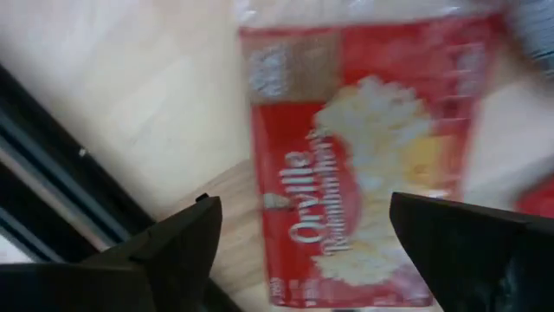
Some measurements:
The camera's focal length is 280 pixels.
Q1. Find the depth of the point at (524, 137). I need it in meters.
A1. ~0.153 m

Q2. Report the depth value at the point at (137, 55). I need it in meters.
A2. ~0.169 m

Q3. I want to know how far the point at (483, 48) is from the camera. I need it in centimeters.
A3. ~13.1 cm

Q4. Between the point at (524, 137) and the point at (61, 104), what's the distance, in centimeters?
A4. ~28.6 cm

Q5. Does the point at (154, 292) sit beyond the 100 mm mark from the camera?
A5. no

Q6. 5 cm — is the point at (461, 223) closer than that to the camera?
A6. no

